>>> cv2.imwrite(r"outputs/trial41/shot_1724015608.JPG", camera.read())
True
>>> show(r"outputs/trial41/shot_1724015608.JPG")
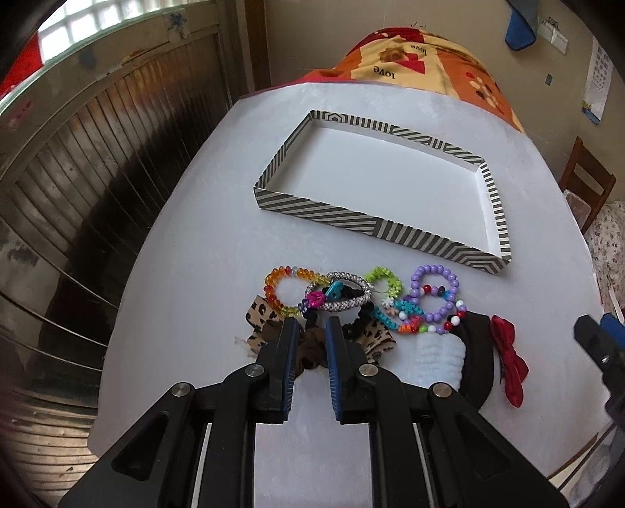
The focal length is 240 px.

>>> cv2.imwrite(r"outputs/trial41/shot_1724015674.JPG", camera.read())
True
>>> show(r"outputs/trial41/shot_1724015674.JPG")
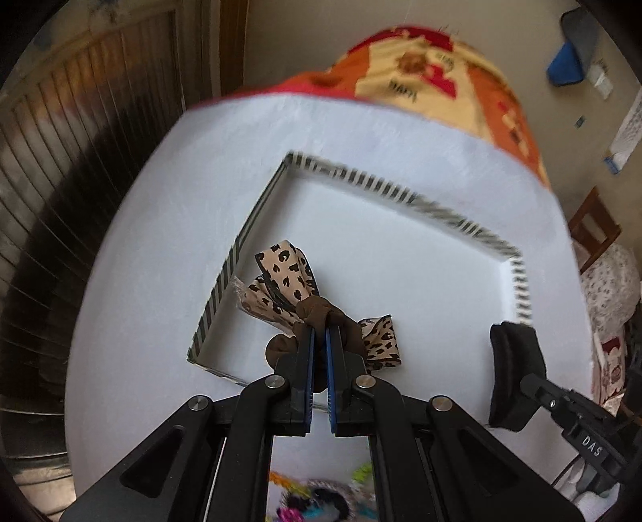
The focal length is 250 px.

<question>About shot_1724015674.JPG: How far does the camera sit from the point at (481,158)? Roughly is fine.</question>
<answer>around 30 centimetres</answer>
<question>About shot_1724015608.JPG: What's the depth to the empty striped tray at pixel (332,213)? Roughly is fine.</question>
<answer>around 26 centimetres</answer>
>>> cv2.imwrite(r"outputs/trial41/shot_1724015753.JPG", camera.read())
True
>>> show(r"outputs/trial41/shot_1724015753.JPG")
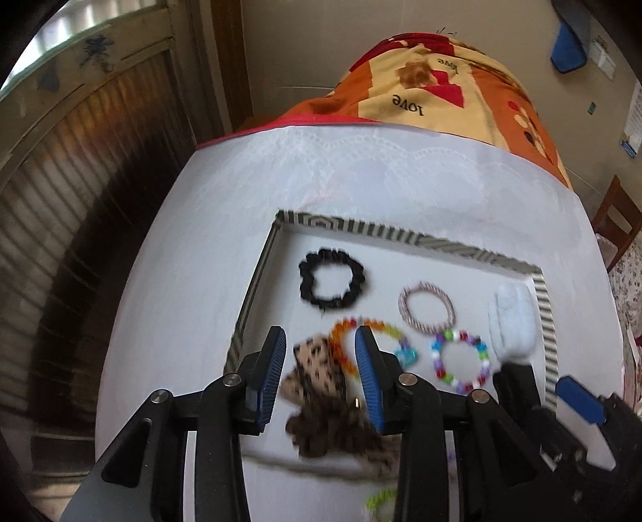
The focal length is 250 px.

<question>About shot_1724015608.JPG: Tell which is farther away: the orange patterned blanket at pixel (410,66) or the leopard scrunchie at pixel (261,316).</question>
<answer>the orange patterned blanket</answer>
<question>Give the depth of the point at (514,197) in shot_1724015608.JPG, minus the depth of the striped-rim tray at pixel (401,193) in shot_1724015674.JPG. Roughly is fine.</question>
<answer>8 centimetres</answer>
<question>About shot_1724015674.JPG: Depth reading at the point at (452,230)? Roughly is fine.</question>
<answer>around 26 centimetres</answer>
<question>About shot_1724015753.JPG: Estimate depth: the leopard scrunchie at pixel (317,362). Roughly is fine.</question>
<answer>around 18 centimetres</answer>
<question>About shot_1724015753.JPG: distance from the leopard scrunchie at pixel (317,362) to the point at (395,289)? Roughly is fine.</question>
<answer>around 11 centimetres</answer>
